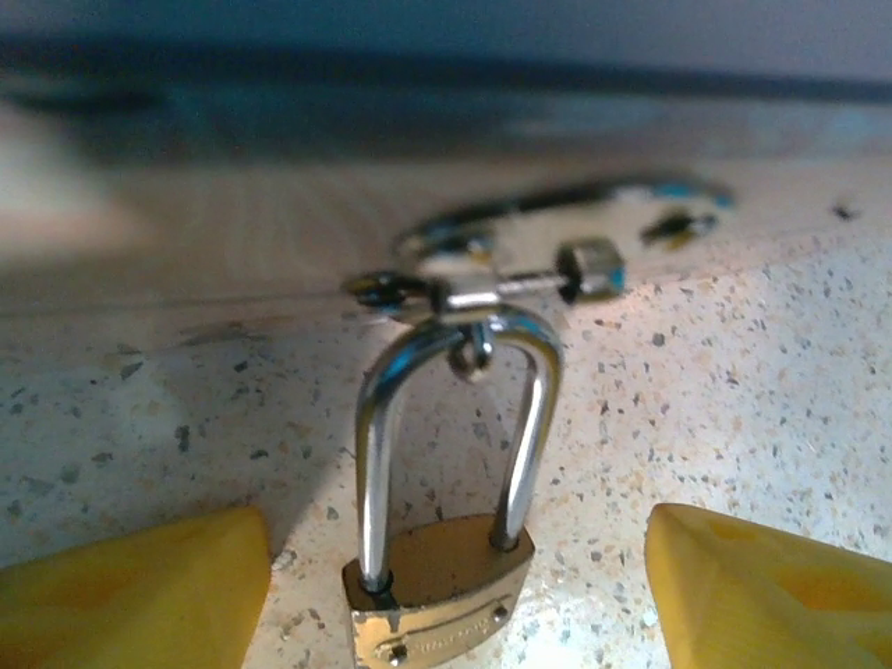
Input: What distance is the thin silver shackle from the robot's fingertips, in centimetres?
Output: around 4.2 cm
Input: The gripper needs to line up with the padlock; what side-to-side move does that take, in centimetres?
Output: left 0.3 cm
